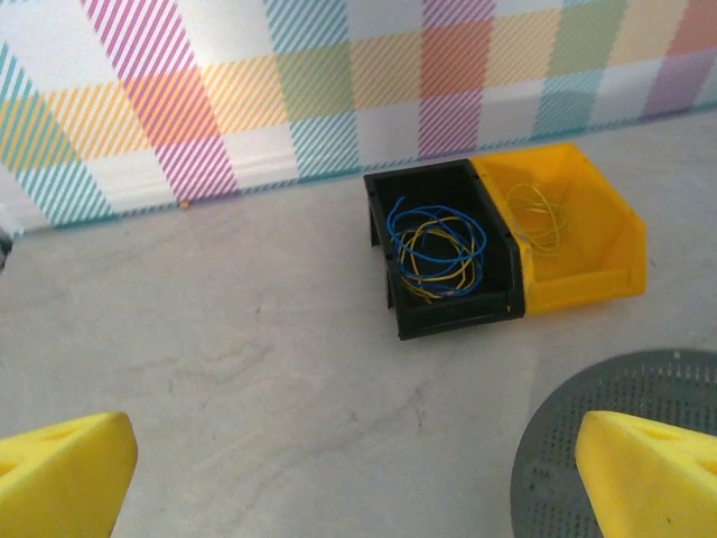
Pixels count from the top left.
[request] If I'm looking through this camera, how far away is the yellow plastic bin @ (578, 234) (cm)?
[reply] Its depth is about 48.6 centimetres.
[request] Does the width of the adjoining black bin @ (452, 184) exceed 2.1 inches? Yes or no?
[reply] Yes.
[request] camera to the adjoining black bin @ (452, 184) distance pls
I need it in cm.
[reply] The adjoining black bin @ (452, 184) sits about 49.4 centimetres away.
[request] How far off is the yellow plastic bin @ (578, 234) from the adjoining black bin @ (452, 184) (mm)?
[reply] I'd say 151 millimetres.
